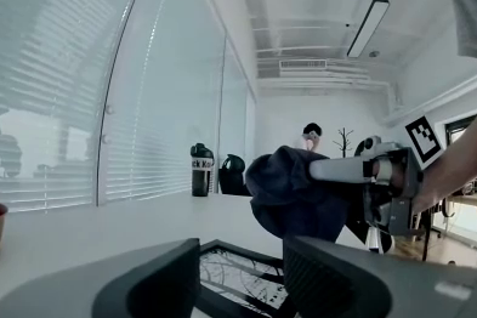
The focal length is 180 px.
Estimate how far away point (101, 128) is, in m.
0.509
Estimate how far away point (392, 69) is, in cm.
295.2
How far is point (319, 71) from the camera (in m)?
3.200
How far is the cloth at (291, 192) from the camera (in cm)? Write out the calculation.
Physical size ≈ 12.5 cm
Edge pixels: (249, 189), (344, 196)
Size in pixels = √((344 - 249)² + (196 - 189)²) = 95 px
Depth = focal length · physical size / size in pixels = 180 · 12.5 / 95 = 23.7 cm
